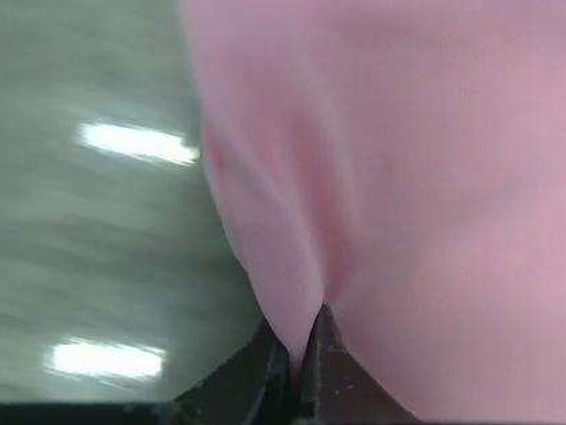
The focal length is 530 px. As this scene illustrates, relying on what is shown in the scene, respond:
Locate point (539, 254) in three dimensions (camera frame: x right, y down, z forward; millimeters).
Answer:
(78, 13, 156)

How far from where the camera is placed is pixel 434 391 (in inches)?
6.24

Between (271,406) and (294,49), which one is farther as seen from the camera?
(294,49)

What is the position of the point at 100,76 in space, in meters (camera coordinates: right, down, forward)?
(-0.047, -0.035, 0.146)

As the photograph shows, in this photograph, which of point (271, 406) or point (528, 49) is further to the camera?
point (528, 49)

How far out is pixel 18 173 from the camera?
0.483 ft

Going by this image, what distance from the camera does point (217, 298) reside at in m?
0.156

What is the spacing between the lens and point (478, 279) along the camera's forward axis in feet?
0.510

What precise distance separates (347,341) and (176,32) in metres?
0.098

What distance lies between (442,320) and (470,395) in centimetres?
2.7

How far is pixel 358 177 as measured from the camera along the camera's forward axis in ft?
0.496

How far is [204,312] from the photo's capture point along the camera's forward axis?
0.156m

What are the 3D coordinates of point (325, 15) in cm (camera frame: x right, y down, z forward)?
(1.2, -5.1, 14.3)

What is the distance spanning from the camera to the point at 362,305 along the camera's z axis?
15.5 centimetres

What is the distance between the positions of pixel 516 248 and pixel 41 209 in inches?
5.35

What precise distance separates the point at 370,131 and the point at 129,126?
6.5 cm

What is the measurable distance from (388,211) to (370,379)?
7.2 cm

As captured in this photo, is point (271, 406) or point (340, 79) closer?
point (271, 406)

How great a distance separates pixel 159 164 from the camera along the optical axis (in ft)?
0.491

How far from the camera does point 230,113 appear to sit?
14.3 centimetres
